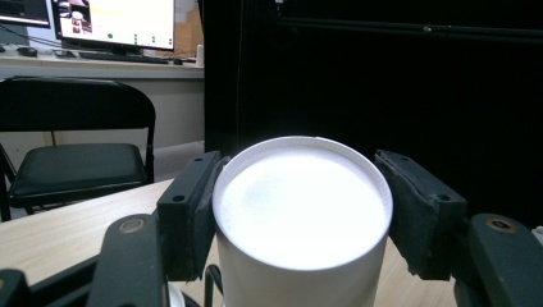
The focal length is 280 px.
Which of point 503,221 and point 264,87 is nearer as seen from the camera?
point 503,221

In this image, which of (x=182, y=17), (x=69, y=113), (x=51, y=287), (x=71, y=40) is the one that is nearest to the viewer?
(x=51, y=287)

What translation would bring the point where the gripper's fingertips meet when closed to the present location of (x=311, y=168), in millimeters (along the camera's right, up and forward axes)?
(4, 3, -19)

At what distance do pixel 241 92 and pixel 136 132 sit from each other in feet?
2.049

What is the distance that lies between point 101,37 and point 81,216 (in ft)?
4.992

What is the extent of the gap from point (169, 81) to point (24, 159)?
0.769m

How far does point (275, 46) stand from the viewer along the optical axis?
1.360 meters

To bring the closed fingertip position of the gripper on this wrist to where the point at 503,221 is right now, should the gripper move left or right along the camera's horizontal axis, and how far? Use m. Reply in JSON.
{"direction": "right", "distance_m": 0.045}

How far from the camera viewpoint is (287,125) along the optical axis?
140.6 centimetres

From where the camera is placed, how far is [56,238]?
1.203 feet

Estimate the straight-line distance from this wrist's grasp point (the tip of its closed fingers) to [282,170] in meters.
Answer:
0.020

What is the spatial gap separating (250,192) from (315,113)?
4.033 ft

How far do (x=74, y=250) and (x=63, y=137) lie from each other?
1.230 metres

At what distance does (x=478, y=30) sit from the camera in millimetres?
836

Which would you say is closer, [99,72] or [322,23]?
[322,23]

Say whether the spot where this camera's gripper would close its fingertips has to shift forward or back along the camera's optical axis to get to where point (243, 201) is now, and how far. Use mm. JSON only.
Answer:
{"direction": "back", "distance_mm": 28}

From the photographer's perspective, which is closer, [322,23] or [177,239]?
[177,239]

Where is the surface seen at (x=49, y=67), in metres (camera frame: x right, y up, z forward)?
(-0.949, 0.370, 1.175)

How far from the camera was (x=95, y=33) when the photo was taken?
5.033ft

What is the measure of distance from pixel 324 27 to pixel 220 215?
123.3 centimetres

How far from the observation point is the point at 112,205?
1.468ft

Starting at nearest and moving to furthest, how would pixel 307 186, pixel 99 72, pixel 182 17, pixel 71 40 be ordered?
pixel 307 186, pixel 99 72, pixel 71 40, pixel 182 17

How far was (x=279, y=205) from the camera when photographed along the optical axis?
85 mm

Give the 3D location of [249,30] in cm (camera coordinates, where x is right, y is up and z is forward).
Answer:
(-11.4, 61.7, 138.0)

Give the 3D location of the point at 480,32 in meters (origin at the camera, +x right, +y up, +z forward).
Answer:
(0.632, 0.367, 0.834)

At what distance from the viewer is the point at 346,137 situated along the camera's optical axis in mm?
1198

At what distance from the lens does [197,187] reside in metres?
0.077
